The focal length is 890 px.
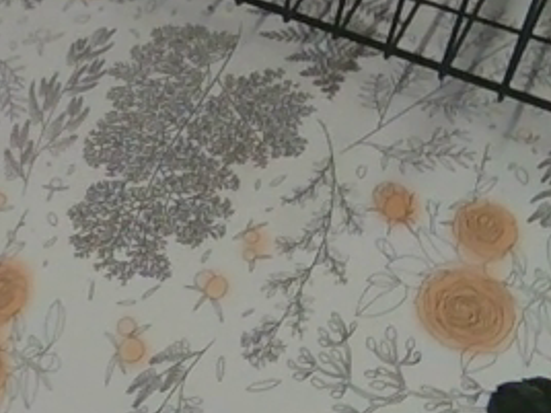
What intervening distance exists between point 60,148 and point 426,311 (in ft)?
0.607

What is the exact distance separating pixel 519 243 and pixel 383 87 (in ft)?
0.323

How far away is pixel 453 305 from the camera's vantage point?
16.35 inches

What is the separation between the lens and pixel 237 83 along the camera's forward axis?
1.533ft

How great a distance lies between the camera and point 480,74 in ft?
1.567

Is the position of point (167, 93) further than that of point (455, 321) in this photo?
Yes

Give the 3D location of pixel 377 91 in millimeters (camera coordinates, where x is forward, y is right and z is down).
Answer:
(469, 48, -58)

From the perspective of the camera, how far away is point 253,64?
1.552 ft

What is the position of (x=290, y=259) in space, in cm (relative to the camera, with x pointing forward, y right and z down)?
(42.0, 0.5, 2.3)

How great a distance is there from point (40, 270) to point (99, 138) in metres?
0.077

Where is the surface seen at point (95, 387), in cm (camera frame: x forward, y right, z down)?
(38.4, -7.7, 7.8)

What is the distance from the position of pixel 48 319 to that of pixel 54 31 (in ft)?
0.558

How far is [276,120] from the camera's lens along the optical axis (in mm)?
457

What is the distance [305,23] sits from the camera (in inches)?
19.18

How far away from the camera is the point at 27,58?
1.534 ft

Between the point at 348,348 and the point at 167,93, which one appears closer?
the point at 348,348

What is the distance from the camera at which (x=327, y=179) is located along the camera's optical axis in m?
0.442

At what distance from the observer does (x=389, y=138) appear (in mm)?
455

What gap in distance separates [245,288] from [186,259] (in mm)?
30

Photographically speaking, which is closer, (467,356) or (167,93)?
(467,356)

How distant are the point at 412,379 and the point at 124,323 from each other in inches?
4.75
